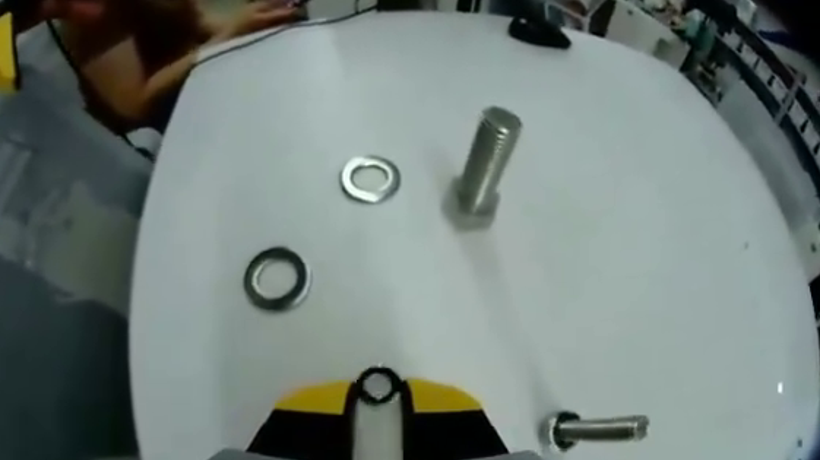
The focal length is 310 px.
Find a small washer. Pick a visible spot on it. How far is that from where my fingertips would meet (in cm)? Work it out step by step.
Where the fingertips would meet: pixel (376, 387), depth ≈ 12.5 cm
Small washer: pixel (361, 162), depth ≈ 19.4 cm
Ahead = object depth − fingertip depth = 19.4 − 12.5 = 6.9 cm
Right of the fingertips ≈ -0.8 cm
Down from the fingertips ≈ -11.5 cm
Straight-line distance = √(ahead² + right² + down²) = √(6.9² + (-0.8)² + (-11.5)²) = 13.4 cm
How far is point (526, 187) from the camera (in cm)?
18.3
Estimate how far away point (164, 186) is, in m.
0.194
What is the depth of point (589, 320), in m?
0.136
